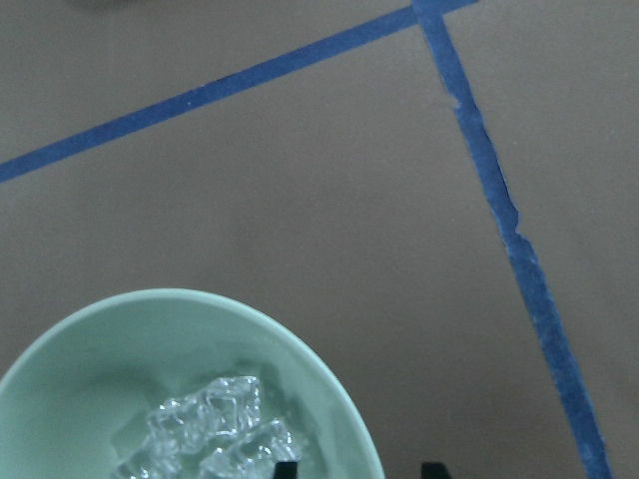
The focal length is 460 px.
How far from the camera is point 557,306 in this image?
0.172 meters

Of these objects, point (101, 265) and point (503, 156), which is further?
point (101, 265)

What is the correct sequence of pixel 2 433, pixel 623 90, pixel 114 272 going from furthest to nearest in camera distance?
pixel 114 272
pixel 623 90
pixel 2 433

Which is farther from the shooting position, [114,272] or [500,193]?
[114,272]

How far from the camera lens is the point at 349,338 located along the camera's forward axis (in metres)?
0.184

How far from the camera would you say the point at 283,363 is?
17.2 centimetres

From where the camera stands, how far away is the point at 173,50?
0.725 ft

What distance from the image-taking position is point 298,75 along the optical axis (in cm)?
20.6

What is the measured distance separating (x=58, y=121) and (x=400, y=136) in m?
0.167

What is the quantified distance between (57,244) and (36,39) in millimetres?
111

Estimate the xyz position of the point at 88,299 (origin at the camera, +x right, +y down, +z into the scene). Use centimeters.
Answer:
(-10.5, 2.8, 20.9)

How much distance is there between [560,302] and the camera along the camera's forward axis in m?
0.172

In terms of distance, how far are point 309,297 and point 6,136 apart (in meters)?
0.176

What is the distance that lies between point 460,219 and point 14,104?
0.226m

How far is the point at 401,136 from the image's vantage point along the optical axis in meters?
0.193

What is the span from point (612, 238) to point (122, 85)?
0.224 metres

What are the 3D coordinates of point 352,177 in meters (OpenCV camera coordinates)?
(0.014, -0.026, 0.194)

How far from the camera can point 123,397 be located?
18.3 centimetres

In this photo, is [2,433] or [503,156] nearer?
[2,433]

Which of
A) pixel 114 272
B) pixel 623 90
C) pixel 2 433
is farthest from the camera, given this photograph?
pixel 114 272

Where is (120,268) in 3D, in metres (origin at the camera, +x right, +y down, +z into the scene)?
(-0.090, 0.014, 0.208)

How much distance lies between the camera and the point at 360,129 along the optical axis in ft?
0.646

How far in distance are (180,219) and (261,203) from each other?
3.8 centimetres
